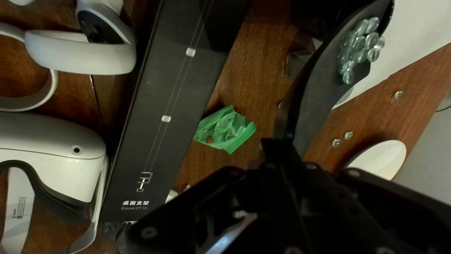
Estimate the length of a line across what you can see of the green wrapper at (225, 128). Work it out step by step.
Actual size ≈ 6.9 cm
Edge pixels: (212, 147), (237, 113)
Apparent size = √((237 - 212)² + (147 - 113)²) = 42 px
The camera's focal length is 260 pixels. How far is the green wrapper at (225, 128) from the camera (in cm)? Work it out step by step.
Depth = focal length · actual size / apparent size = 260 · 6.9 / 42 = 42.7 cm
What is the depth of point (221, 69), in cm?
30.4
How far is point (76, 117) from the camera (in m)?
0.337
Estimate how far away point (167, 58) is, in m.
0.274
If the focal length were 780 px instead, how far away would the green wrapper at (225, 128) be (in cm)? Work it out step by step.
Depth = focal length · actual size / apparent size = 780 · 6.9 / 42 = 128.1 cm
